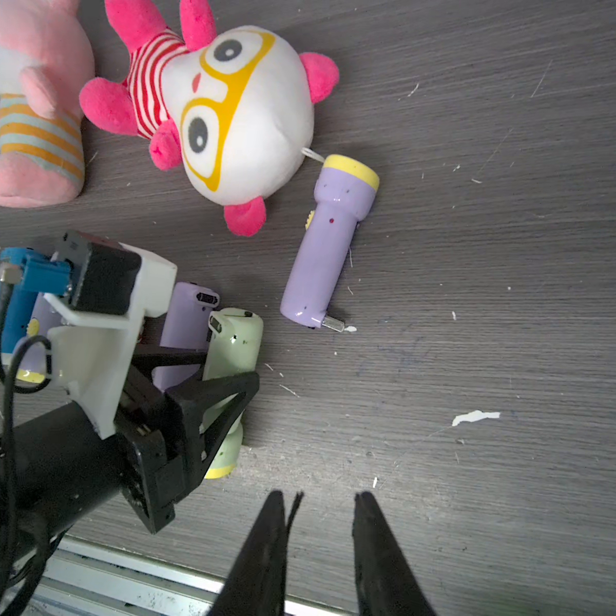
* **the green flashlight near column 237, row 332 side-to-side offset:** Left: 6.8 centimetres
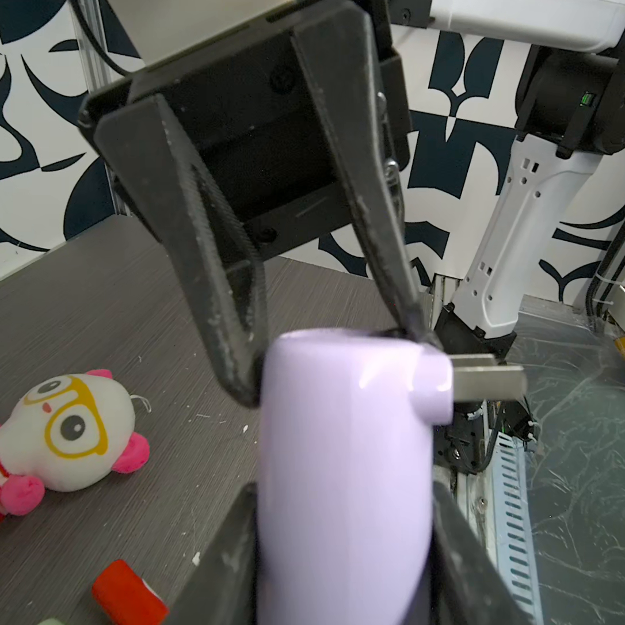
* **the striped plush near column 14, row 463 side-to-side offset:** Left: 29.2 centimetres
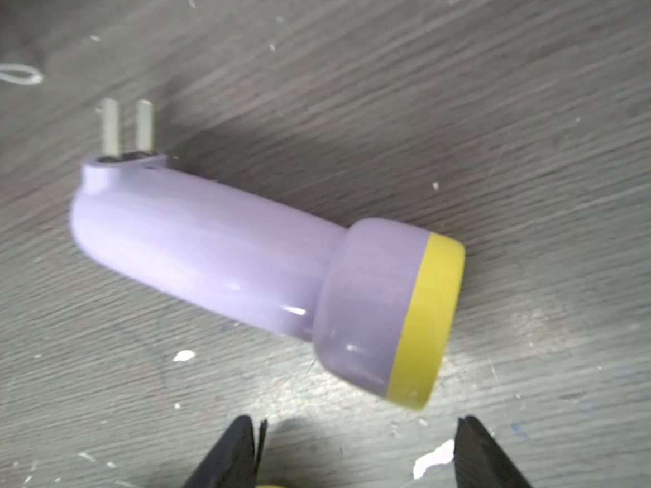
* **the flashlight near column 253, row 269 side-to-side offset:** Left: 3.2 centimetres
